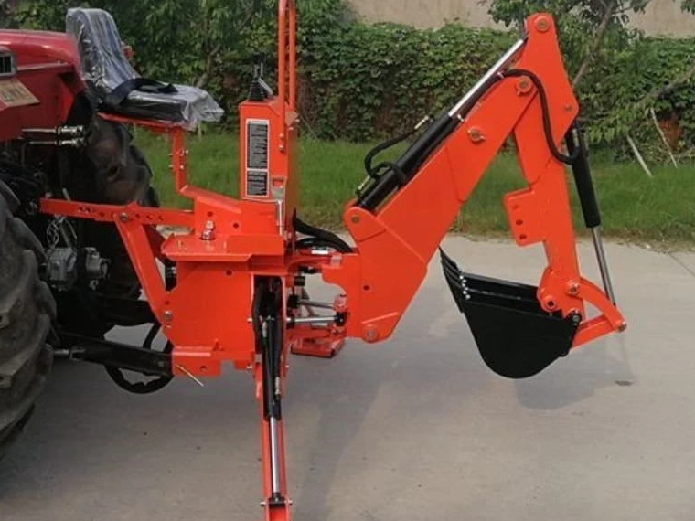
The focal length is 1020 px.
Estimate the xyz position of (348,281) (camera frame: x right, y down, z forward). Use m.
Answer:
(0.00, 0.07, 3.65)

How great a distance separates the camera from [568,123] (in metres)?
3.60

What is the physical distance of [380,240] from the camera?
3590mm

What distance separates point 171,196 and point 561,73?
419 centimetres

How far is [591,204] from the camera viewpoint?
3806 millimetres

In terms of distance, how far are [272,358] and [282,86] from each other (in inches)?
35.1

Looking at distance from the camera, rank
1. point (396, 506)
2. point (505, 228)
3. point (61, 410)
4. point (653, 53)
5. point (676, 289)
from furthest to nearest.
point (653, 53)
point (505, 228)
point (676, 289)
point (61, 410)
point (396, 506)

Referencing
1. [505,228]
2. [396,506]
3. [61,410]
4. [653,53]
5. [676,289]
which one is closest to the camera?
[396,506]

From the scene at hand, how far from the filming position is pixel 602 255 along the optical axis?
12.5ft

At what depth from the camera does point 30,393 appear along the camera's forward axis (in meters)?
3.22

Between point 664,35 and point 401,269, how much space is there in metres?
10.6

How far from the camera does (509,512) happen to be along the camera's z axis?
352cm

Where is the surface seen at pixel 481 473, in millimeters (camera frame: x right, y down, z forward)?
(495, 789, 3785)

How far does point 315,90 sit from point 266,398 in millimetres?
9325

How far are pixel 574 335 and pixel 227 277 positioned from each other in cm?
128

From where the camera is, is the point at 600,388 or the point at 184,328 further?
the point at 600,388

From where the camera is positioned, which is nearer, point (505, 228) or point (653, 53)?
point (505, 228)

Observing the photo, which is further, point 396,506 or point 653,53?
point 653,53

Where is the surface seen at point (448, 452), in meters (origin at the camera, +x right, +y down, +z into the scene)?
(0.39, 0.74, 3.96)

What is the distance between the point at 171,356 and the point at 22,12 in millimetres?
6594

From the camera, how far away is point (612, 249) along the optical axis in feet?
23.6

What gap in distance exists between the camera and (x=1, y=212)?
3.12 meters

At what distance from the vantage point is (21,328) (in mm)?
3140
